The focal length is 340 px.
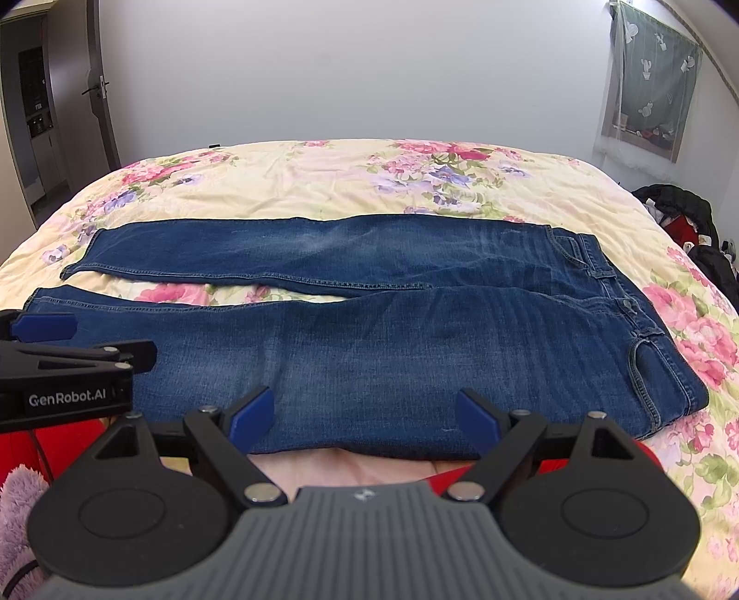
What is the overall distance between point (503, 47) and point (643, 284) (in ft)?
5.835

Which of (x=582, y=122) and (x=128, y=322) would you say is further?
(x=582, y=122)

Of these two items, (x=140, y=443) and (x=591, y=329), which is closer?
(x=140, y=443)

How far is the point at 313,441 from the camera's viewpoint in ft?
0.970

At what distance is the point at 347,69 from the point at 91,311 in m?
1.862

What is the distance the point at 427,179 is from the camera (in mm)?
734

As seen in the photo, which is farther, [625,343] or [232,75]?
[232,75]

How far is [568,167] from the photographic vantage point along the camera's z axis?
84.3 centimetres

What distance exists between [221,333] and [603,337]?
0.483 meters

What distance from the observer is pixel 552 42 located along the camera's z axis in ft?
4.456

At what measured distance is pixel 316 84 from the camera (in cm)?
169.1

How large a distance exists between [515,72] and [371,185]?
1.646m

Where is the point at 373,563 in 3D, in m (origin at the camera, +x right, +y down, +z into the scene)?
(0.001, 0.036, 0.040)

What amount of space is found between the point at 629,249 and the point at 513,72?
1.643 m

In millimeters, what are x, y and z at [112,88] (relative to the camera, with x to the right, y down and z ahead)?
(-1845, -1618, 1597)

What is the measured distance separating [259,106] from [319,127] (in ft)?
1.334

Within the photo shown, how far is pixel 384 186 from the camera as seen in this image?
706mm

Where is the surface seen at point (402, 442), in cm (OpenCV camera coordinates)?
(3.3, 11.6, 29.0)

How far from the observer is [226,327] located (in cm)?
39.1

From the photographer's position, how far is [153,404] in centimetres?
31.1

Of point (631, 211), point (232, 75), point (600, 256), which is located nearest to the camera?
point (600, 256)

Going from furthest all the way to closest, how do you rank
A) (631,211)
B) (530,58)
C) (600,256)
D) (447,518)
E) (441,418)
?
(530,58) > (631,211) > (600,256) > (441,418) > (447,518)

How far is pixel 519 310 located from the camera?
1.304ft
